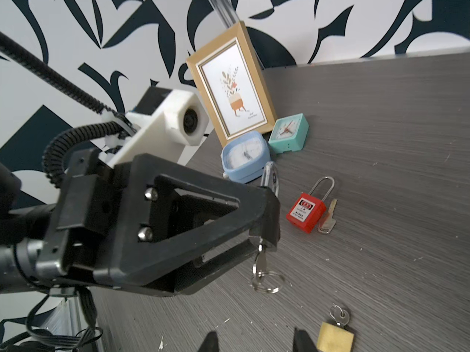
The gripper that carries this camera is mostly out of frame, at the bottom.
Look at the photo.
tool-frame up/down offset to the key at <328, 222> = down by 9.3 centimeters
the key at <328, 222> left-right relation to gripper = right
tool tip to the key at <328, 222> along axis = 23.3 centimeters
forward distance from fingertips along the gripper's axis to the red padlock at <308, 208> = 24.7 centimeters
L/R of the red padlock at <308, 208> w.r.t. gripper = right
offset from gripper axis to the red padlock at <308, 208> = right by 7.6 centimeters and down by 8.1 centimeters
